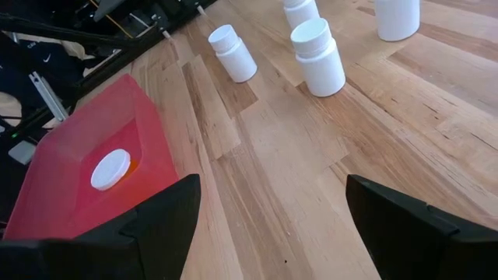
Passing an item from the spot of the round white cap located at [223, 37] to the spot of the small cylindrical pill bottle located at [313, 42], which image direction does it move: right or left? Answer in JSON. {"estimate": "right"}
If this photo were rotated 180 degrees, which side of the small cylindrical pill bottle located at [313, 42] would the round white cap located at [223, 37] be on: left or right? Answer in JSON. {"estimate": "right"}
